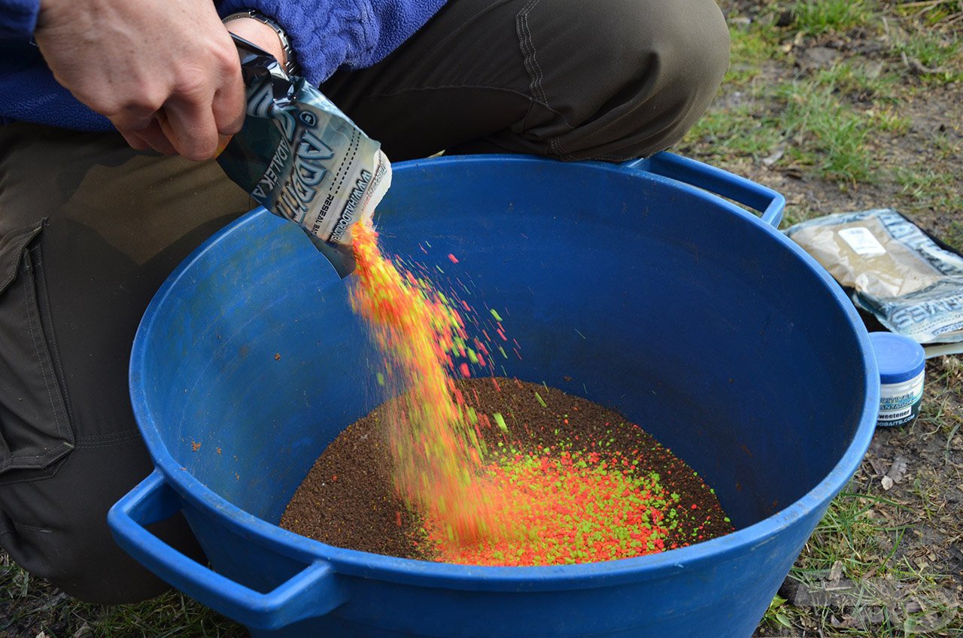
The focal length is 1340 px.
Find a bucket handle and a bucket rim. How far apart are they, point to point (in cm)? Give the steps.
Bucket handle: pixel (207, 581), depth ~ 74.6 cm
Bucket rim: pixel (516, 576), depth ~ 72.3 cm
Gap across the image ~ 17.2 cm
Depth gap = 74.6 - 72.3 = 2.3 cm
Total distance = sqrt(gap across the image**2 + depth gap**2) = sqrt(17.2**2 + 2.3**2) = 17.4 cm
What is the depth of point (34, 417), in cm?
100.3
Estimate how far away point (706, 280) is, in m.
1.098
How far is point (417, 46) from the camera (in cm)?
109.6
